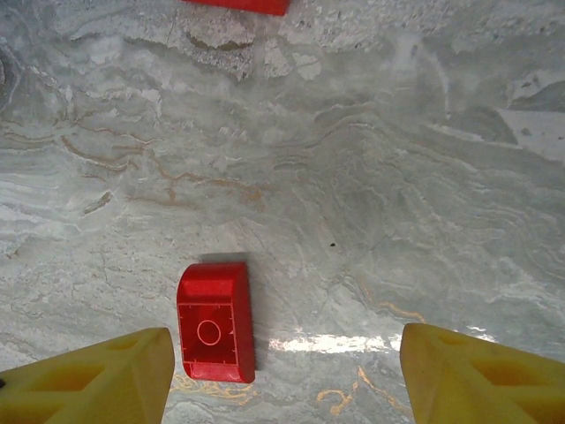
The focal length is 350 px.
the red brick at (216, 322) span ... 5.9 centimetres
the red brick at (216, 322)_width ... 3.7 centimetres
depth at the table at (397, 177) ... 16.3 centimetres
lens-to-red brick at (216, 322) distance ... 17.0 centimetres
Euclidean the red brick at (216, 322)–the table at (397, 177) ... 11.3 centimetres
